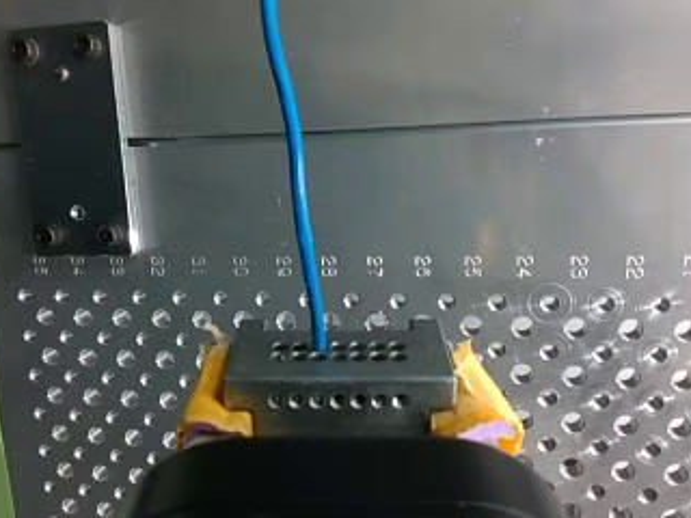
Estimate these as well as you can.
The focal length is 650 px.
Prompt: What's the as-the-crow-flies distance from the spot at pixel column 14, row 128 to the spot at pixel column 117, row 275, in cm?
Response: They're about 8.1 cm apart.

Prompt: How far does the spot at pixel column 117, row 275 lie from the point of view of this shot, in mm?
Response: Roughly 297 mm.

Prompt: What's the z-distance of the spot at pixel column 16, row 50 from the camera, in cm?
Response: About 28.1 cm.

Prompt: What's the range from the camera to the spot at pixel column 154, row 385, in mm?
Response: Estimated at 304 mm.

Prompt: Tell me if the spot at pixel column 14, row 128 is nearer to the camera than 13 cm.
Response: no

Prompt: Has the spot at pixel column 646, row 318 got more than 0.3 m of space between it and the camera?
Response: no

